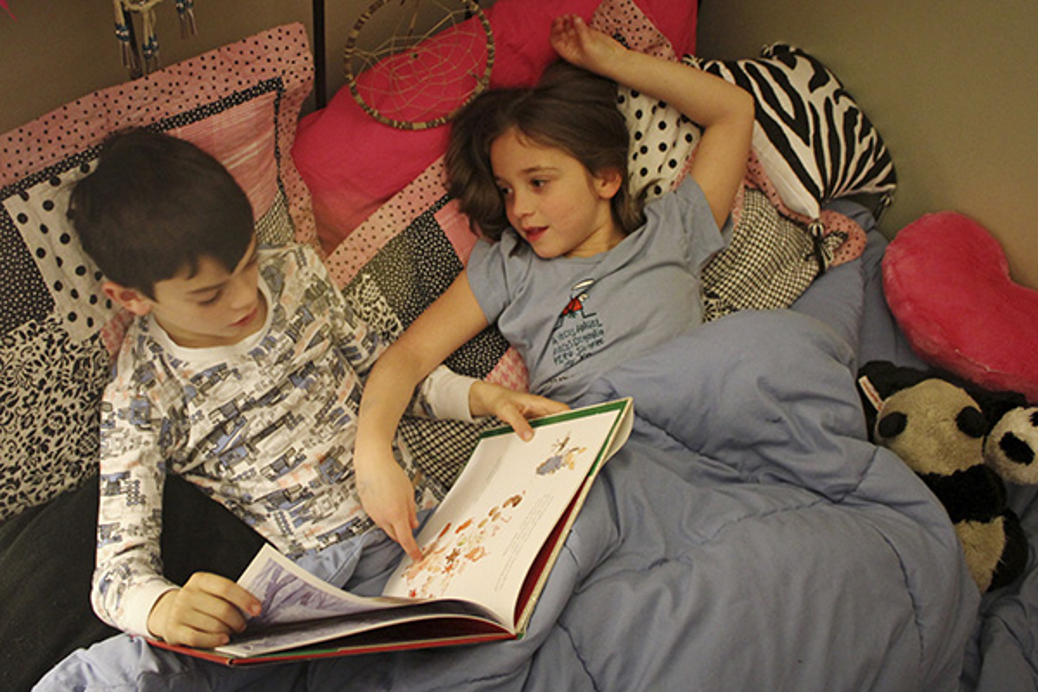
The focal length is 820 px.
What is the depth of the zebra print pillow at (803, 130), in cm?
132.0
